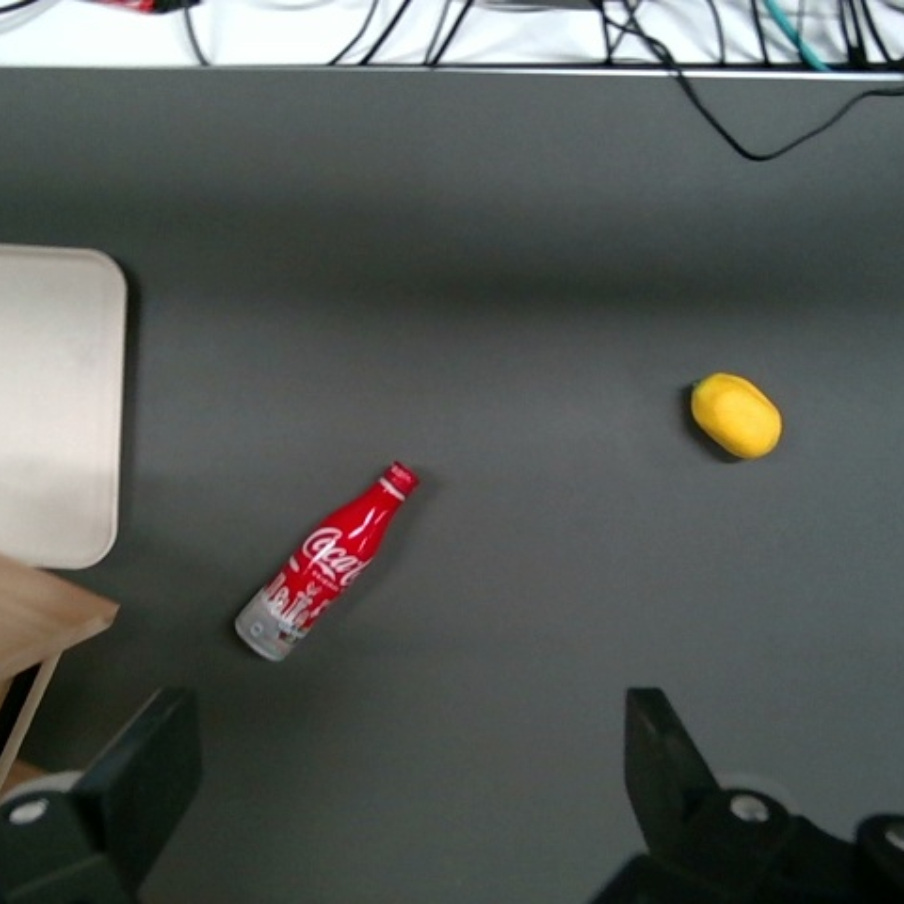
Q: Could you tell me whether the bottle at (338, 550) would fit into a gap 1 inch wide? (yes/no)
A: no
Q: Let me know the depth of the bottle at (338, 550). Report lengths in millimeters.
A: approximately 578 millimeters
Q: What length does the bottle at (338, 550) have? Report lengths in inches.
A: approximately 7.5 inches
